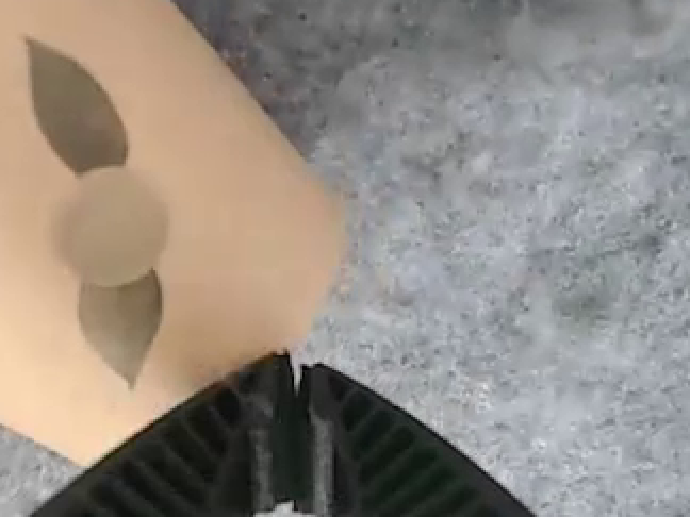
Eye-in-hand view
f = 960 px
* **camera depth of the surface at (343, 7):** 15.0 cm.
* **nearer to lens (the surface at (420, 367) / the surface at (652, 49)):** The surface at (652, 49).
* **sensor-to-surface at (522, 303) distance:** 17.2 cm.
